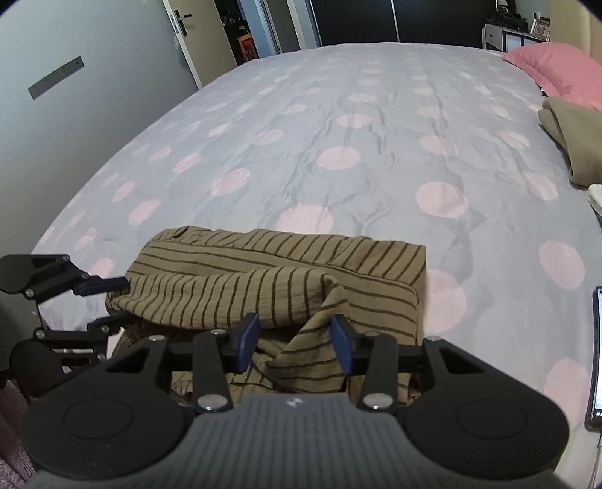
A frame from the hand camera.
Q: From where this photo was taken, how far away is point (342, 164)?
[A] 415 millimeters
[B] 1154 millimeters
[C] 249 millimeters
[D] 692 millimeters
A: [A] 415 millimeters
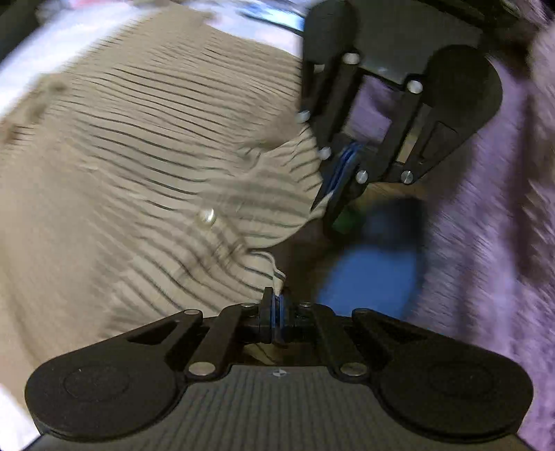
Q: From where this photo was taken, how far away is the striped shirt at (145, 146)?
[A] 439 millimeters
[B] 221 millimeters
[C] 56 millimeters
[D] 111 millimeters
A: [B] 221 millimeters
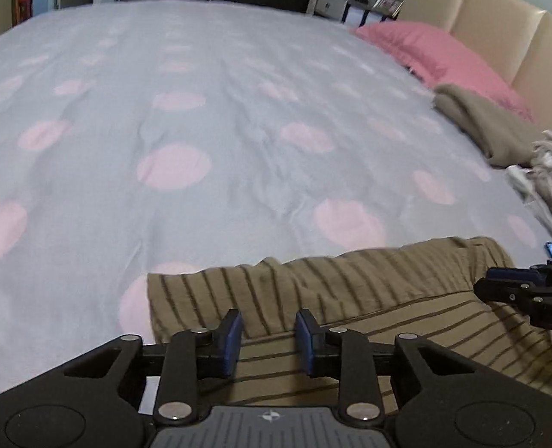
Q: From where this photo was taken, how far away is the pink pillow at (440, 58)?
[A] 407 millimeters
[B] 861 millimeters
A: [B] 861 millimeters
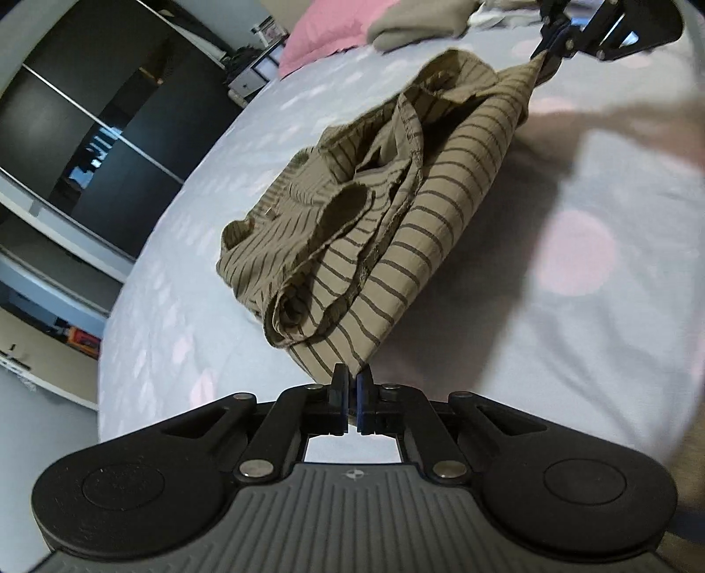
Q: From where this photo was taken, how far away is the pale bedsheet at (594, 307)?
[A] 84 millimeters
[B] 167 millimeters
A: [B] 167 millimeters
